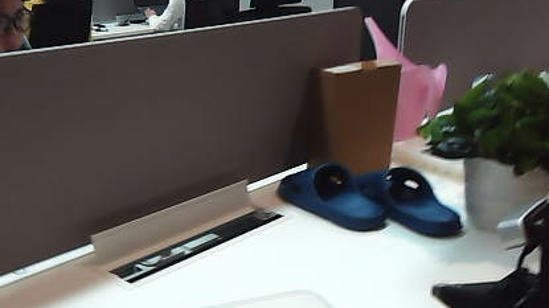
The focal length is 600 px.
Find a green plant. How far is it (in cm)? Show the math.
Location: (528, 120)
Edges: (521, 73), (522, 172)
Apparent span = sqrt((522 - 521)**2 + (172 - 73)**2) = 99 px
True span ~ 15.7 cm
Depth = focal length * true span / apparent span = 600 * 15.7 / 99 = 95.2 cm
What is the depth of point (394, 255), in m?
0.974
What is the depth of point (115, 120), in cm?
95.4
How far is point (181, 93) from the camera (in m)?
1.028
